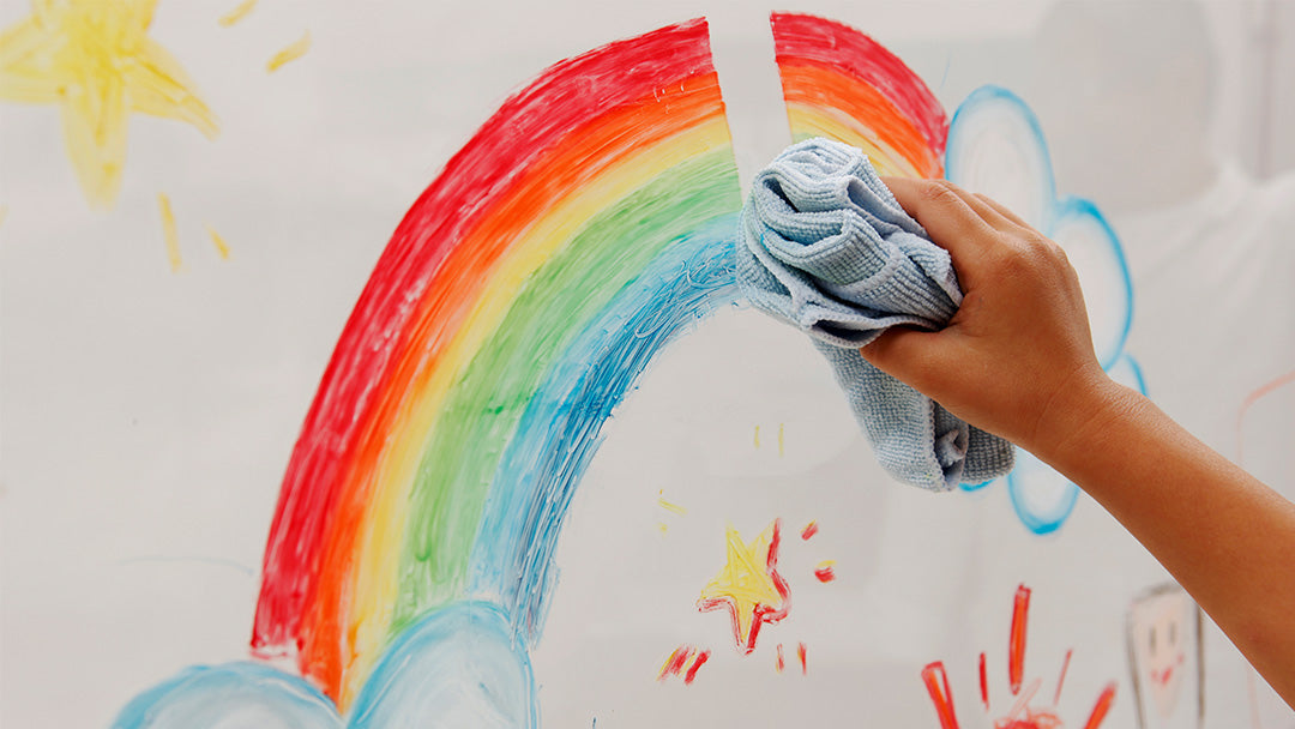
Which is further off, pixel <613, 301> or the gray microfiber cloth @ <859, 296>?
pixel <613, 301>
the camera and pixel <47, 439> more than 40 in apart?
No.
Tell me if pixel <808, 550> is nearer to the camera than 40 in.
Yes.
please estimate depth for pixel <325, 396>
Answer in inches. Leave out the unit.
23.2
